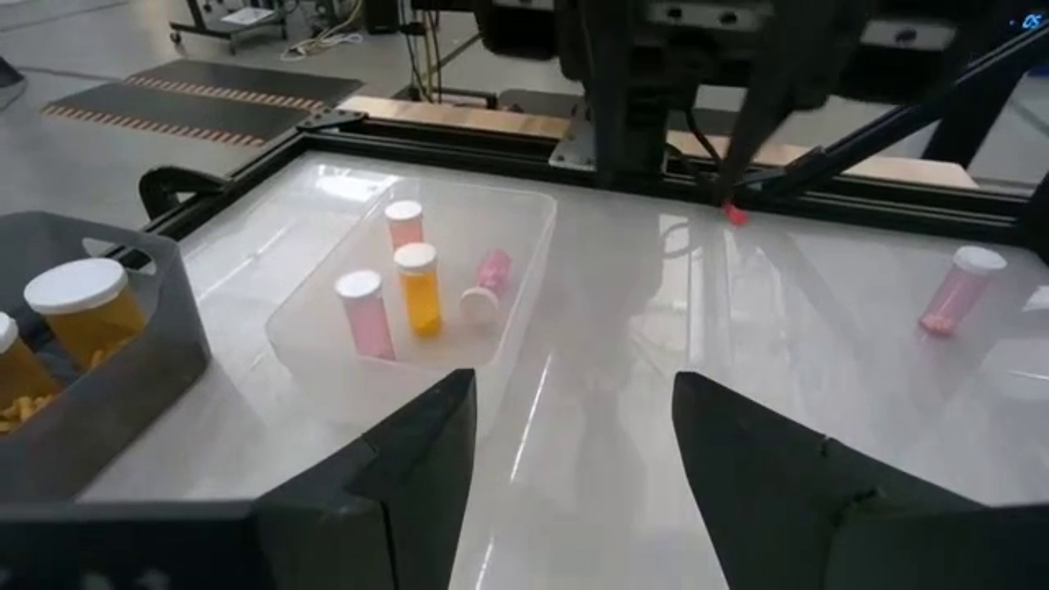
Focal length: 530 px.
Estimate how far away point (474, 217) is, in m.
0.48
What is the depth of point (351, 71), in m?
3.31
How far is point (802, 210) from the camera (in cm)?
49.1
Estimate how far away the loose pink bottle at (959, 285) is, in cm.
34.0
